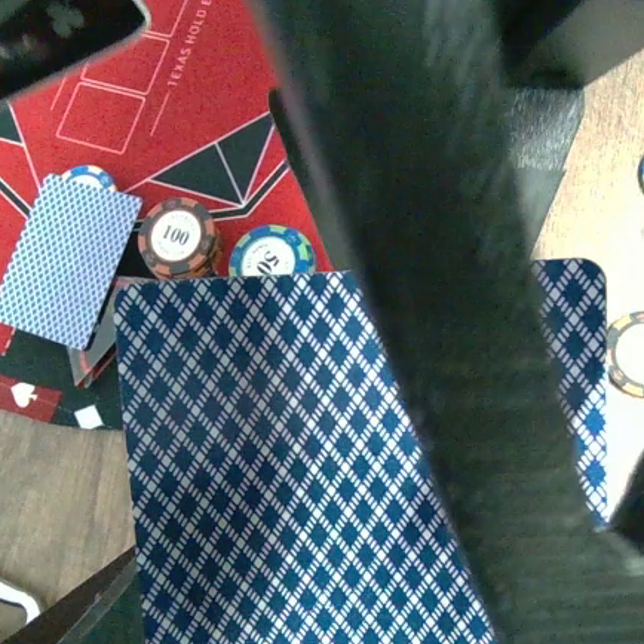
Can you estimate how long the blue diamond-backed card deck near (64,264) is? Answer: ~8.3 cm
